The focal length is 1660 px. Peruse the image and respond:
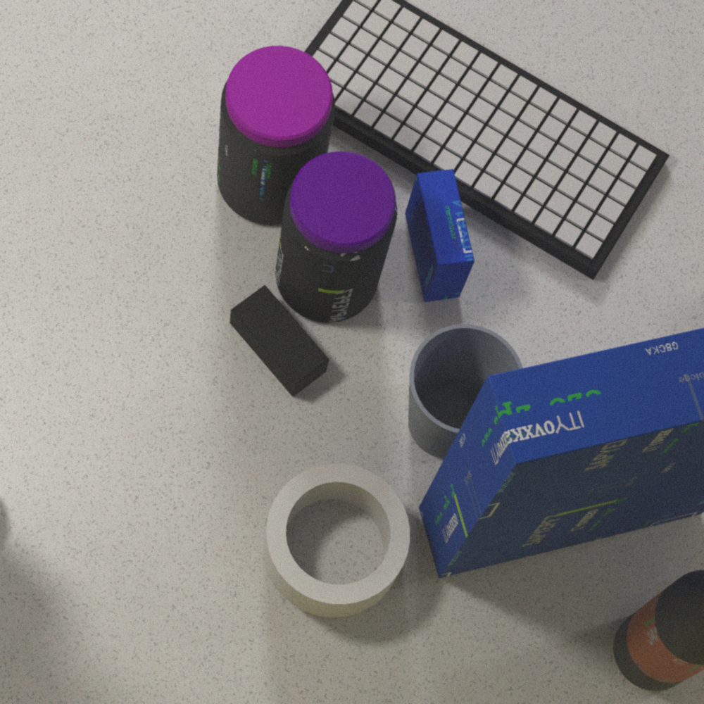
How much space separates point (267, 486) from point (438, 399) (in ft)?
0.49

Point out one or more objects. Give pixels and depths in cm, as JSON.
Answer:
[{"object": "keyboard", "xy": [485, 129], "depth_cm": 136.0}]

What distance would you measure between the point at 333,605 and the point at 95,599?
0.18 metres

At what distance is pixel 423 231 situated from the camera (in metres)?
1.28

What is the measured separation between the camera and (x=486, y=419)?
100.5 centimetres

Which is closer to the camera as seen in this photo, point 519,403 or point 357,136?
point 519,403

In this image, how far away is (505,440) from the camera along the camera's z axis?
0.97 metres

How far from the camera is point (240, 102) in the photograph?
1.20 m

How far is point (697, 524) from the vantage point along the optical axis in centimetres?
127.8

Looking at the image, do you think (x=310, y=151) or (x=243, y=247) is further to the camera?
(x=243, y=247)

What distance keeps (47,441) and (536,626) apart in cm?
39.1

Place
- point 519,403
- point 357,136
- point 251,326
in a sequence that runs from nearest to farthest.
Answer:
point 519,403
point 251,326
point 357,136

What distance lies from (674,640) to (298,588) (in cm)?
26.5

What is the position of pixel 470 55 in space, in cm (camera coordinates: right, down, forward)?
(9.9, -24.6, 138.2)

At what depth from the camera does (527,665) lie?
1.23 meters

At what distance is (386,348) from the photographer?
1.30 meters

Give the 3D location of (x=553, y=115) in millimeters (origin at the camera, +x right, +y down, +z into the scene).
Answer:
(166, -195, 1371)

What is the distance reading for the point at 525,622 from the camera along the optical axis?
1.24 meters
